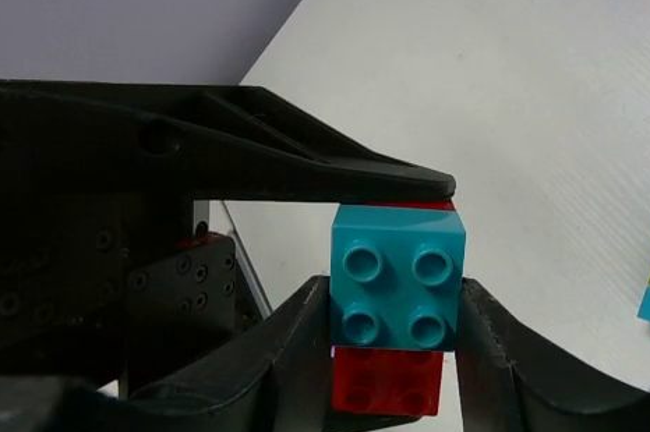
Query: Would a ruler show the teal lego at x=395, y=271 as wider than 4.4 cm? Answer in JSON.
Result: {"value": false}
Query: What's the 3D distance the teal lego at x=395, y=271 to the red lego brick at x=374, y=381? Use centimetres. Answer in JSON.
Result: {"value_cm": 3.9}
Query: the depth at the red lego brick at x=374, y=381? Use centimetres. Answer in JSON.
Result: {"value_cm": 15.2}
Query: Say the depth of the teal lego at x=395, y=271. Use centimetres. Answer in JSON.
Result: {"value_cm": 13.1}
